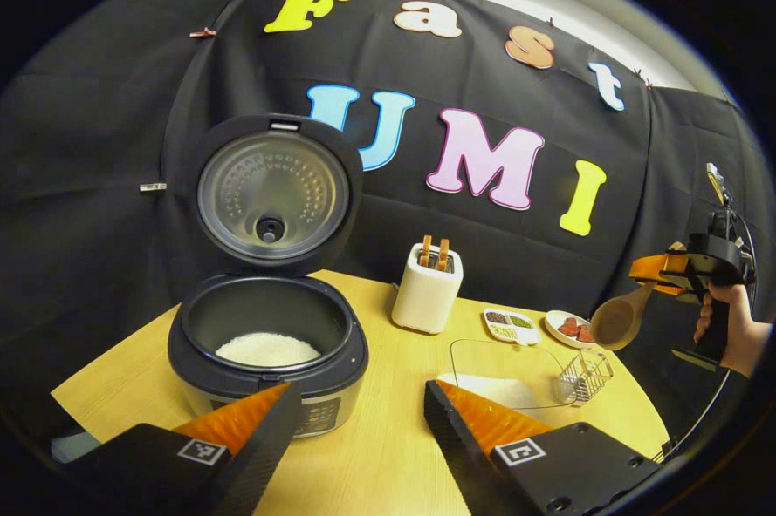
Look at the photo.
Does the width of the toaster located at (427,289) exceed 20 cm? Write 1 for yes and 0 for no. 0
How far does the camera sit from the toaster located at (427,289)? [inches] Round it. 22 in.
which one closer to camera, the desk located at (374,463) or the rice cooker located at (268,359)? The desk.
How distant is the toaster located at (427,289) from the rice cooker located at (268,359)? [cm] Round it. 35 cm.
